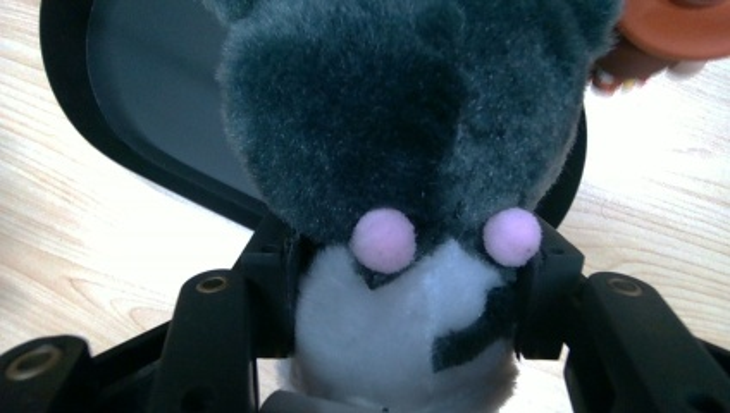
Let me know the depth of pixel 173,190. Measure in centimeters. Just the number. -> 22.3
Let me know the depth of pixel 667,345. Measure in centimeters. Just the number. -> 5.6
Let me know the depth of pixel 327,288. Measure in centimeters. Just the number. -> 7.7
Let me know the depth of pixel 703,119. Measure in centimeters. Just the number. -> 19.9
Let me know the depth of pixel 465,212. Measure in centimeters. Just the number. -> 7.0
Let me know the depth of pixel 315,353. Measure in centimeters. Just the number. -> 7.7
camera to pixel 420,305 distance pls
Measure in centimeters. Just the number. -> 7.2
